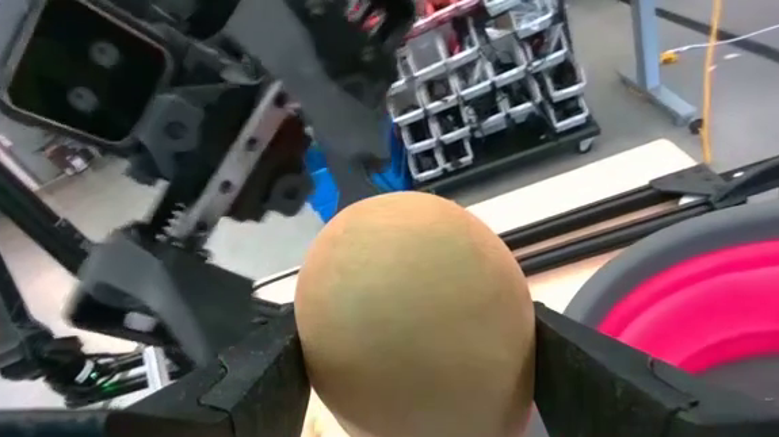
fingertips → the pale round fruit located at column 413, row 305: 4 cm.
